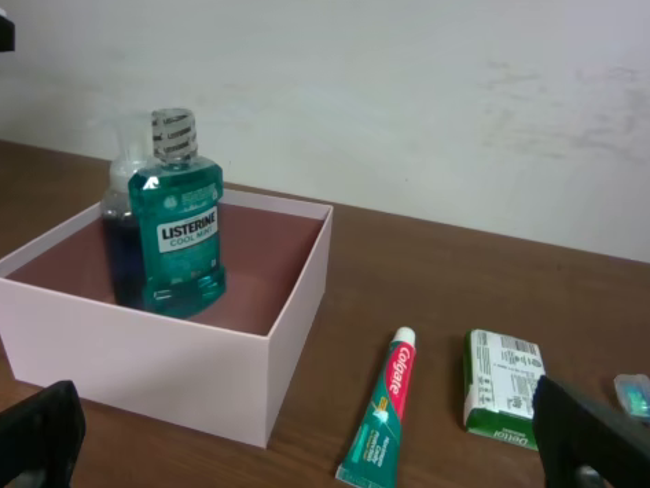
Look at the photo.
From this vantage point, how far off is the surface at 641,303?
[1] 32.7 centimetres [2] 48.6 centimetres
[2] 48.6 centimetres

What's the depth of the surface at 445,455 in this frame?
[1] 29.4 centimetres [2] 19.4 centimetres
[1] 29.4 centimetres

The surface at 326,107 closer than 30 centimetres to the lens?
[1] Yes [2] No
[2] No

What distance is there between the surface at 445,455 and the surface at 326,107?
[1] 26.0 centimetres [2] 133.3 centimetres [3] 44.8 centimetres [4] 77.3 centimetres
[3] 44.8 centimetres

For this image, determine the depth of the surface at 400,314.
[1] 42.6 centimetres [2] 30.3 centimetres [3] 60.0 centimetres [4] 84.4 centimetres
[1] 42.6 centimetres

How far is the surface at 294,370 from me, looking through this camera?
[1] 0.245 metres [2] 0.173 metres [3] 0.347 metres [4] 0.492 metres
[3] 0.347 metres

